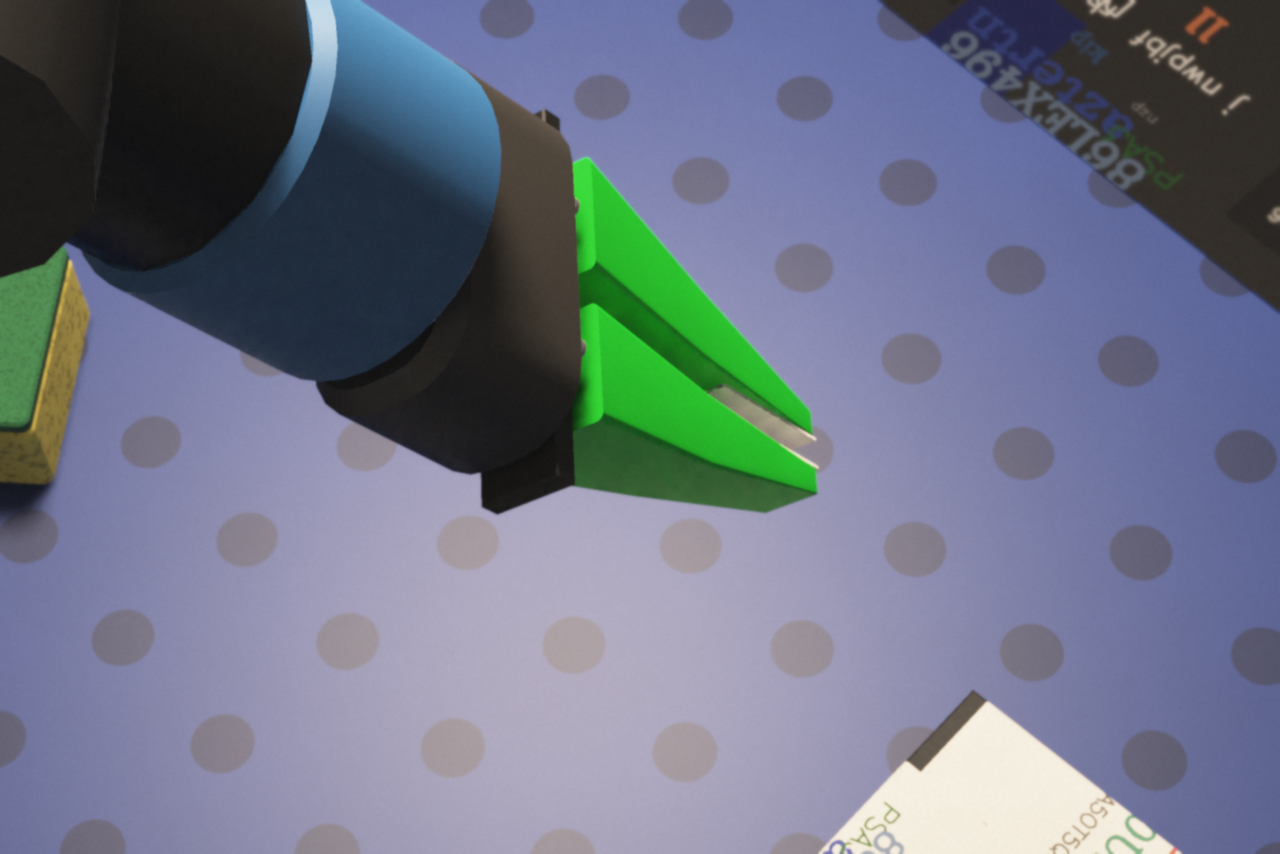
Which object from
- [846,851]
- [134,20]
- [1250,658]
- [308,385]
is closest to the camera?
[134,20]

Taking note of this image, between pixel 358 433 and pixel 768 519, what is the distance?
0.468ft

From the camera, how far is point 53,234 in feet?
1.495

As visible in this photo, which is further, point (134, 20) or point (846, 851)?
point (846, 851)

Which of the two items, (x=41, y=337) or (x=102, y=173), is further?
(x=41, y=337)

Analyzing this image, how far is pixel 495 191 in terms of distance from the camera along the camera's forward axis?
0.523 m

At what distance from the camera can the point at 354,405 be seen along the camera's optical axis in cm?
53.5

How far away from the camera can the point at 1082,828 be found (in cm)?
81.5

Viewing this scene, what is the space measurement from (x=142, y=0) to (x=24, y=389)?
1.501 ft

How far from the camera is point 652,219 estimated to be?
3.201 feet

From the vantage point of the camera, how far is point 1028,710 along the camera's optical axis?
2.871 ft

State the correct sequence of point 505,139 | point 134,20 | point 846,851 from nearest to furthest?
point 134,20
point 505,139
point 846,851

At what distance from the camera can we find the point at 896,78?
1.004m

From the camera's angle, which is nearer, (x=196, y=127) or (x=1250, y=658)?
(x=196, y=127)

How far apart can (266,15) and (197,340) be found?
1.576 feet

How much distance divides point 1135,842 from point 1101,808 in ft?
0.046

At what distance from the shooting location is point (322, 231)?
1.628 ft

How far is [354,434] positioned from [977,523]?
0.694 feet

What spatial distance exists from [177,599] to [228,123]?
1.468 feet

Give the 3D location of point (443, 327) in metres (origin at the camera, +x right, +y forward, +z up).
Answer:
(-0.037, 0.526, 0.019)

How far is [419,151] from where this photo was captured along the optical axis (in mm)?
507

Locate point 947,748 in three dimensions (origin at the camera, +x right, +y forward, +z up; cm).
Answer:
(9.2, 82.9, -9.7)

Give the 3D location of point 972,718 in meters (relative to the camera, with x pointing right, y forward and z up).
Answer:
(0.101, 0.834, -0.088)
